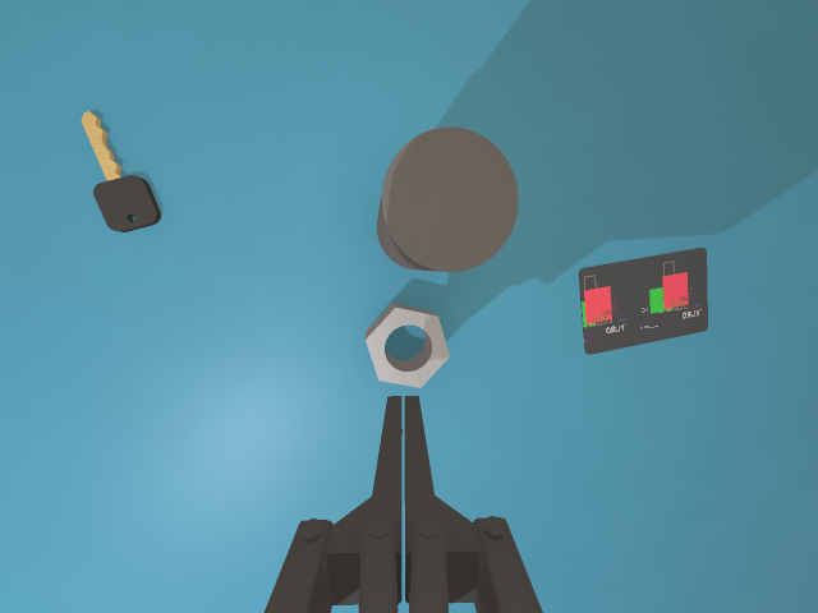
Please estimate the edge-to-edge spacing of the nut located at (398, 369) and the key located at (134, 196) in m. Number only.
0.116
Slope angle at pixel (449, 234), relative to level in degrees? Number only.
0
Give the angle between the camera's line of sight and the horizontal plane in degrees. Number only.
80
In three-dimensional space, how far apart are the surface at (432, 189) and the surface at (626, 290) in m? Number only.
0.158
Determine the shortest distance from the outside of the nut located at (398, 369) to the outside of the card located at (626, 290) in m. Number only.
0.089
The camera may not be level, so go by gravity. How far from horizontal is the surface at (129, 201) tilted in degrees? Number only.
0
